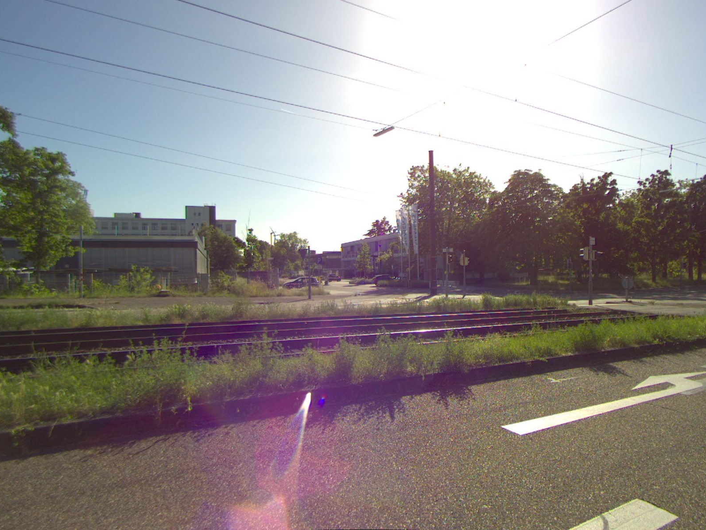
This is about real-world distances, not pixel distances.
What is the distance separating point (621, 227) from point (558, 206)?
22.6 ft

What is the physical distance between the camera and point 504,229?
46819 mm

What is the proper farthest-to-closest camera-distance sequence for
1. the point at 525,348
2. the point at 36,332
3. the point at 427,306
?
the point at 427,306
the point at 36,332
the point at 525,348

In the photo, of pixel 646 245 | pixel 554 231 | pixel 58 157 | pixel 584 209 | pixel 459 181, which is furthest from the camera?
pixel 459 181

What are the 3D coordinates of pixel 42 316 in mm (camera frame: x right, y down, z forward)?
(-7379, 1165, 10591)

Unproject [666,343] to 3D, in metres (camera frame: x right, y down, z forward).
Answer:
(6.30, 1.51, 8.52)

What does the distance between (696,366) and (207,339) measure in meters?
8.58

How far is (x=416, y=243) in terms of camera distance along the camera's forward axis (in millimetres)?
61299

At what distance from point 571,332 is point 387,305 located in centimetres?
793

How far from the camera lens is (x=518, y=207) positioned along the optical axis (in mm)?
45634

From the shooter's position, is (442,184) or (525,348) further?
(442,184)

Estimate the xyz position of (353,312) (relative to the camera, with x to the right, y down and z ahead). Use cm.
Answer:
(3, 145, 1390)

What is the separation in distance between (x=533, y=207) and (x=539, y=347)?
42.5 m

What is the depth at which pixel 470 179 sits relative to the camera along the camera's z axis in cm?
6108

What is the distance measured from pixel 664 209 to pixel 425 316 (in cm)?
5159

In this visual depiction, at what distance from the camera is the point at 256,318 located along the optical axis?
40.4ft

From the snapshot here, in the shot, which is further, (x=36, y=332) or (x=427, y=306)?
(x=427, y=306)

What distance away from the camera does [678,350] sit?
8.05 metres

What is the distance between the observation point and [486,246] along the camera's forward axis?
49408mm

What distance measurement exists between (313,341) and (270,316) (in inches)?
152

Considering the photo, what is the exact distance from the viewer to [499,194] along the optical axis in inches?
1913

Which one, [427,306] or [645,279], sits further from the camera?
[645,279]

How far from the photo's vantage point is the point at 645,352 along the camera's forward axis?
783 centimetres
